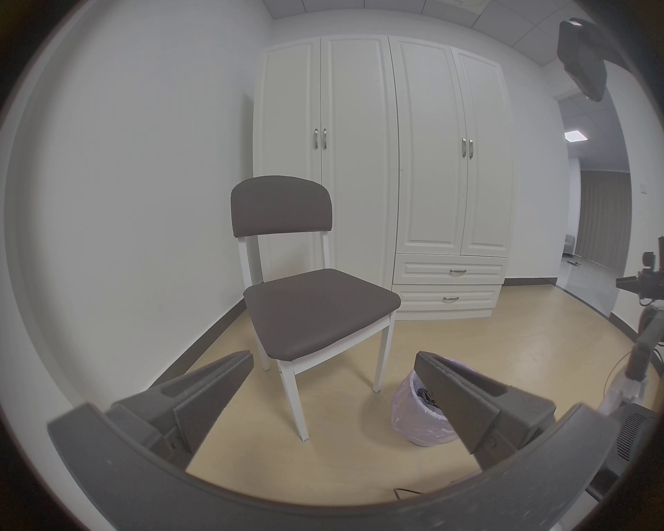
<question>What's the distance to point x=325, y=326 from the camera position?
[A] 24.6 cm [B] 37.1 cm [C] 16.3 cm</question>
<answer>[B] 37.1 cm</answer>
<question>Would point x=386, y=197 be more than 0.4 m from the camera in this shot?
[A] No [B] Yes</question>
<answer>[B] Yes</answer>
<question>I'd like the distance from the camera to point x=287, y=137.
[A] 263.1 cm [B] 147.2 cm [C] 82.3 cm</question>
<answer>[C] 82.3 cm</answer>
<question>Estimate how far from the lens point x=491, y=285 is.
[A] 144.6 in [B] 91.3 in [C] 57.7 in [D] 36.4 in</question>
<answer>[D] 36.4 in</answer>
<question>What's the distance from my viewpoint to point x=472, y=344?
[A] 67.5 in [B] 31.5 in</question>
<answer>[B] 31.5 in</answer>
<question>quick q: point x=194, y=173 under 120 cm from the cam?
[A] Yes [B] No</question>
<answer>[A] Yes</answer>
